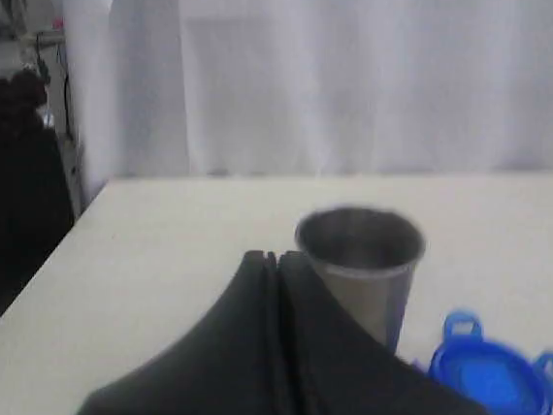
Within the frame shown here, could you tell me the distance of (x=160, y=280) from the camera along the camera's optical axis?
47.7 cm

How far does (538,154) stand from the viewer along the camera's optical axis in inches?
27.01

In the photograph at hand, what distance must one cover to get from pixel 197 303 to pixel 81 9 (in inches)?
16.22

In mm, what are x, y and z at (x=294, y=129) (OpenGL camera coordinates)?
(26, 112, -679)

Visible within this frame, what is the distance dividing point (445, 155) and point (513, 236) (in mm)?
203

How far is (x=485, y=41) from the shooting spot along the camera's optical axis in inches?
23.86

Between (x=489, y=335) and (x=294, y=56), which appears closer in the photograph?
(x=489, y=335)

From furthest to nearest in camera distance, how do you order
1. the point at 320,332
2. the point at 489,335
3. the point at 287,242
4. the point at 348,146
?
the point at 348,146 → the point at 287,242 → the point at 489,335 → the point at 320,332

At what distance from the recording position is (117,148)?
2.260 feet

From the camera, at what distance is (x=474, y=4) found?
582 millimetres

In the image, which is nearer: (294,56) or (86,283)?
(86,283)

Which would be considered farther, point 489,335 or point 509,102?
point 509,102

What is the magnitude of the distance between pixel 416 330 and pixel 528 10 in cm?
43.8

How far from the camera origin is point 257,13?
0.602 m

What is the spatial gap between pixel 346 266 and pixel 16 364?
10.72 inches

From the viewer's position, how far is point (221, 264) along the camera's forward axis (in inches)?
19.57

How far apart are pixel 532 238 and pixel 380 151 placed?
0.244 m

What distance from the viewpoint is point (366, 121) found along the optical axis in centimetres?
67.1

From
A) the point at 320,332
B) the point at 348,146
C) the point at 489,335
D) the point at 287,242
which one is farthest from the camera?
the point at 348,146

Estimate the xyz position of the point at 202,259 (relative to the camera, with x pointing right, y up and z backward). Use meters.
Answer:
(-0.078, -0.054, -0.508)

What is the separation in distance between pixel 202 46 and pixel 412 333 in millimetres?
442

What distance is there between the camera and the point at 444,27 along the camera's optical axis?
59.8 cm

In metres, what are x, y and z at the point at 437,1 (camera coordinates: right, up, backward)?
(0.199, 0.255, -0.581)
